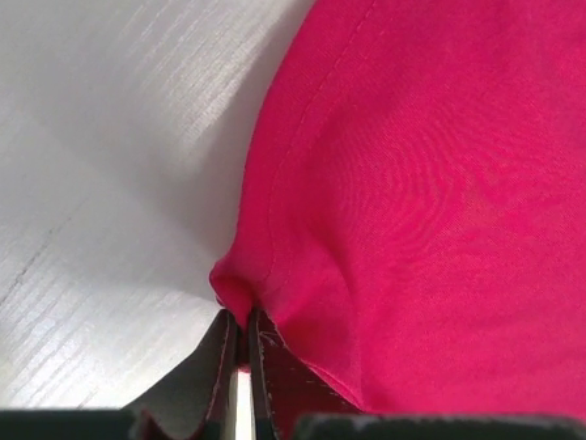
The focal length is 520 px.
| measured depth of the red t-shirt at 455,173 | 163 mm |
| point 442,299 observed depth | 184 mm |
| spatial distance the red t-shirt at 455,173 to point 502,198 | 20 mm |
